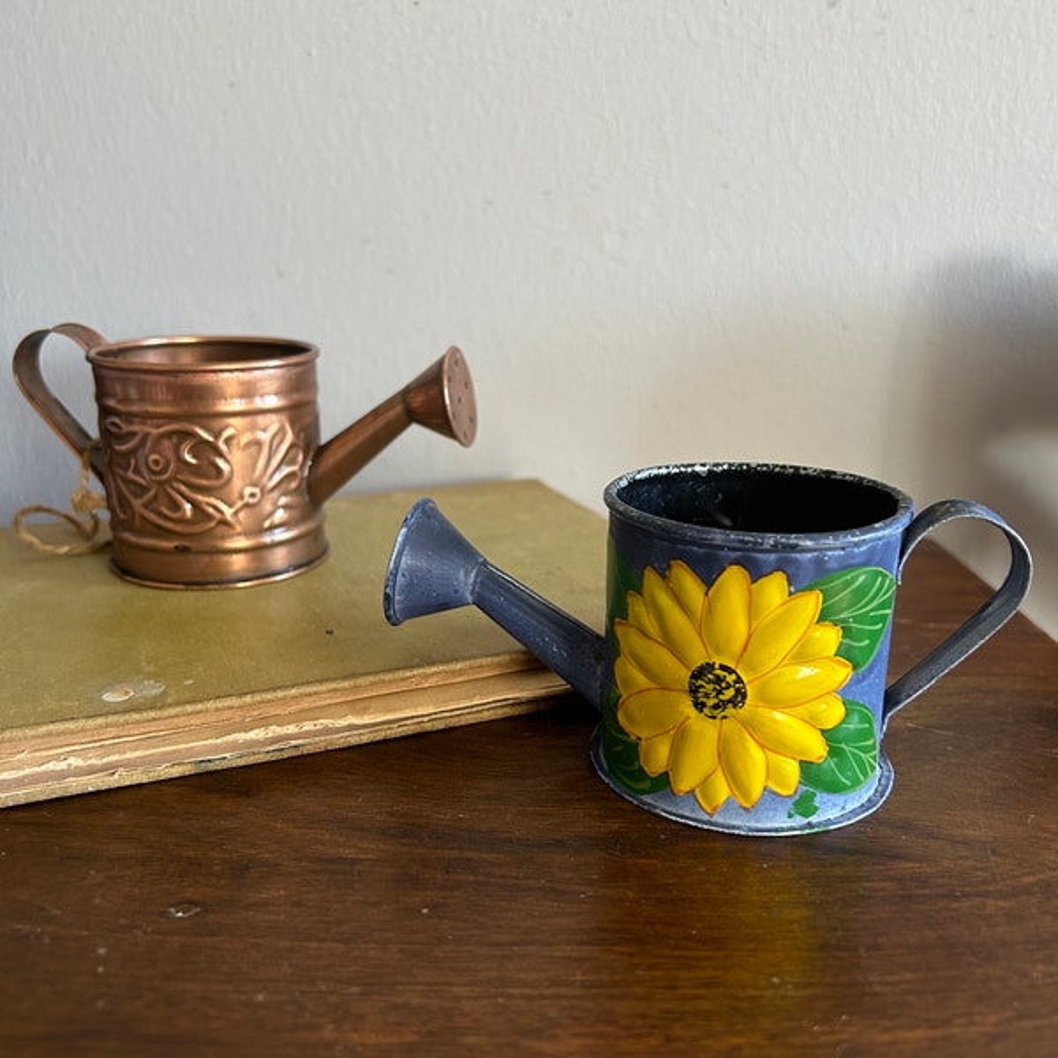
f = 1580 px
Need to know the nearer one: the copper can handle at column 44, row 394 or the blue can handle at column 977, row 619. Answer in a sentence. It's the blue can handle.
Looking at this photo, what's the depth of the watering can spout at column 489, row 589? No need to be exact. Tell me briefly. 38 cm.
Report the depth value at the copper watering can. No need to be exact. Answer in a sentence. Its depth is about 43 cm.
Does the point at column 59, row 7 fall at a range of less than 28 cm from the camera? Return a boolean. False
Range to the point at column 711, row 198? No need to be exact. Tell me briefly. 53 cm, roughly.
